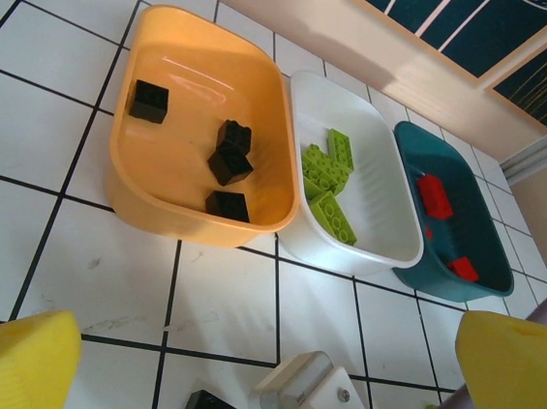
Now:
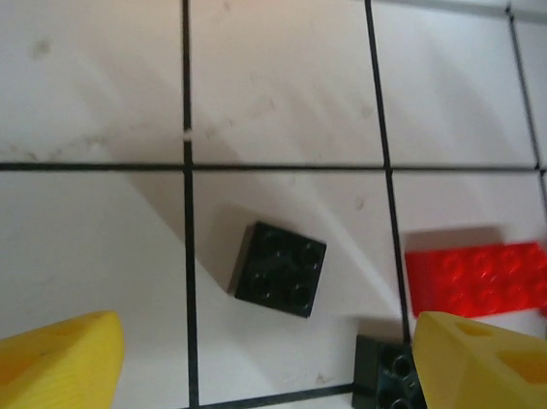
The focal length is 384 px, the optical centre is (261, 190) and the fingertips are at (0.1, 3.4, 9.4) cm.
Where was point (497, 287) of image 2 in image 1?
out of view
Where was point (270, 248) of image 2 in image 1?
[207, 408]
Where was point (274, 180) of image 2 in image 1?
[211, 364]
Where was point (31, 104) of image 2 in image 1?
[82, 296]
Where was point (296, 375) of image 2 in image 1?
out of view
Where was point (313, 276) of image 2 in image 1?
out of view
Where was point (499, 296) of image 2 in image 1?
out of view
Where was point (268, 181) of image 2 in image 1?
[208, 364]
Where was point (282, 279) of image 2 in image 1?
out of view
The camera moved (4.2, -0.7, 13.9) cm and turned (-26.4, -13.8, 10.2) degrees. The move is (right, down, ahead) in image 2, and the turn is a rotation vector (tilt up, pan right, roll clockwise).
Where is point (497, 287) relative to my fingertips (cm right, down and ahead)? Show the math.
Same point in image 1: out of view, so can't triangulate
Depth ≈ 17.2 cm
Right of the camera = (x − centre x) × depth / focal length = (497 − 261) × 17.2 / 384 = 10.6 cm
Down from the camera = (y − centre y) × depth / focal length = (287 − 190) × 17.2 / 384 = 4.3 cm
Offset = (right, down, depth) − fingertips = (10.6, 4.3, 17.2) − (0.1, 3.4, 9.4) = (10.5, 0.9, 7.8) cm
Would the fingertips close on that exact spot? no
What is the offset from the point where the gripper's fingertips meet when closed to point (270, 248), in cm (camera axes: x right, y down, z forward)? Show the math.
Same point in image 1: (207, 408)
Lens distortion: small
With the camera's turn undone = (207, 408) rotated by (26.4, 13.8, -10.2) degrees = (322, 209)
Shift in x = 322 − 270 = 52 px
Pixels from centre = 322 − 261 = 61 px
Depth = (focal length × move right − pixels from centre × move ahead) / shift = (384 × 4.2 − 61 × 13.9) / 52 = (1612.8 − 847.9) / 52 = 764.9 / 52 = 14.7 cm
Right of the camera = (x − centre x) × depth / focal length = (270 − 261) × 14.7 / 384 = 0.3 cm
Down from the camera = (y − centre y) × depth / focal length = (248 − 190) × 14.7 / 384 = 2.2 cm
Offset = (right, down, depth) − fingertips = (0.3, 2.2, 14.7) − (0.1, 3.4, 9.4) = (0.2, -1.2, 5.3) cm
Would the fingertips close on that exact spot? no
